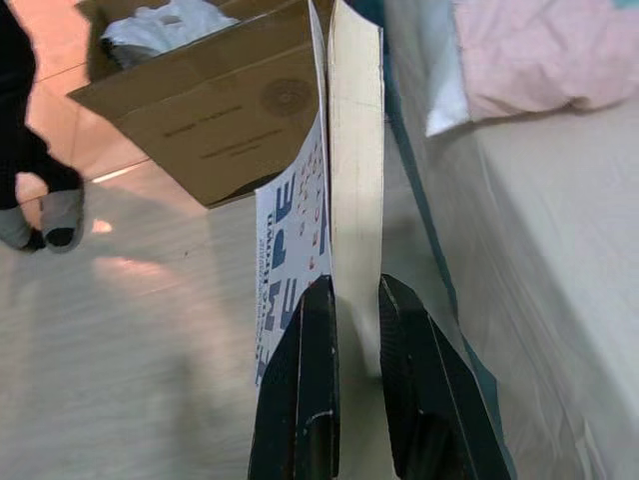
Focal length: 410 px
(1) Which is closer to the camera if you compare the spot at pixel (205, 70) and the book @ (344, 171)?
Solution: the book @ (344, 171)
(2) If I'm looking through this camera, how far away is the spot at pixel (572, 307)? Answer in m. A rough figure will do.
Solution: 0.31 m
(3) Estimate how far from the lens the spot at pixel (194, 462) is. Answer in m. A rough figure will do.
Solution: 0.79 m
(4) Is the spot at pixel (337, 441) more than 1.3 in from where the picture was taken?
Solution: yes
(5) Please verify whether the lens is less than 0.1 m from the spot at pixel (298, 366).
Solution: yes
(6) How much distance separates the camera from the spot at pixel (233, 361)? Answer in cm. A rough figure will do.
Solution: 86 cm
